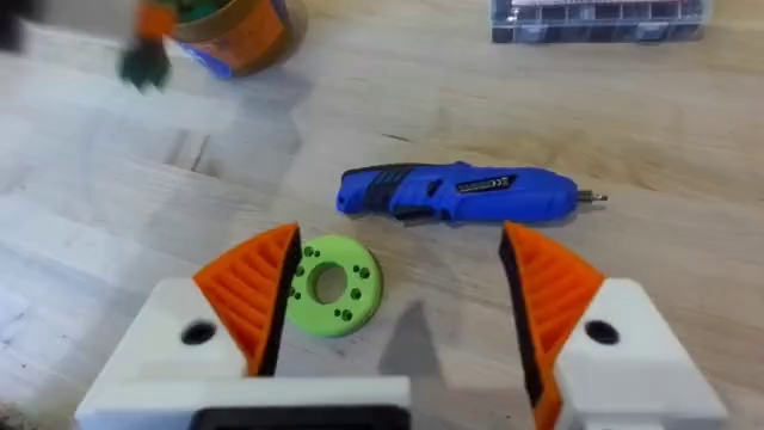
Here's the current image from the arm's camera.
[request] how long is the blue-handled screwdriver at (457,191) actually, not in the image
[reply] 22.1 centimetres.
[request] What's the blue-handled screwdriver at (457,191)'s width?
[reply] 4.6 centimetres.
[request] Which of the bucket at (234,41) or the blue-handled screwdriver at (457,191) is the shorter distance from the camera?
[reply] The blue-handled screwdriver.
